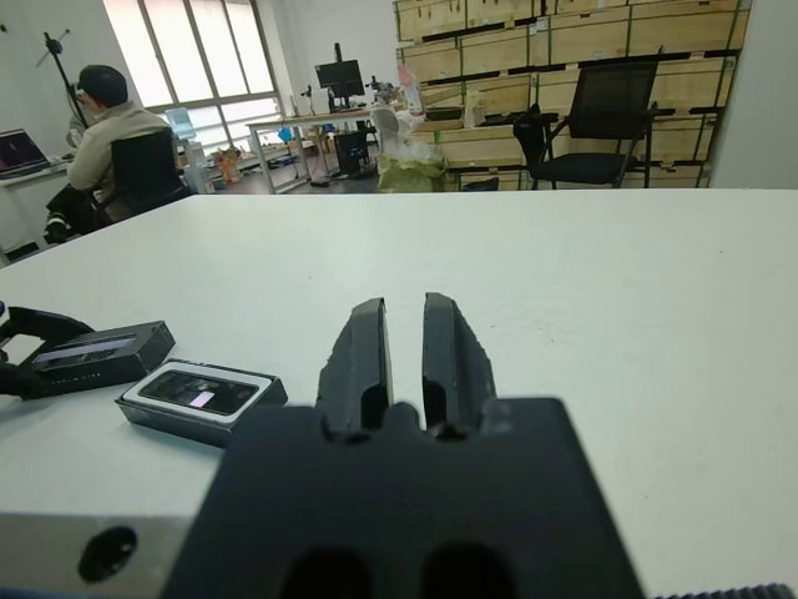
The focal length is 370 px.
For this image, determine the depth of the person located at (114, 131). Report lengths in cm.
172.3 centimetres.
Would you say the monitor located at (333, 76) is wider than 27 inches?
No.
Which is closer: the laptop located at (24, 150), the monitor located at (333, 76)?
The laptop.
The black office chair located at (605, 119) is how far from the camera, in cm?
206.2 centimetres.
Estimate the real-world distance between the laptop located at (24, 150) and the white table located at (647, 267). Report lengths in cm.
327.0 centimetres.
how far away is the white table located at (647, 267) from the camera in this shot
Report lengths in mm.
383 millimetres.
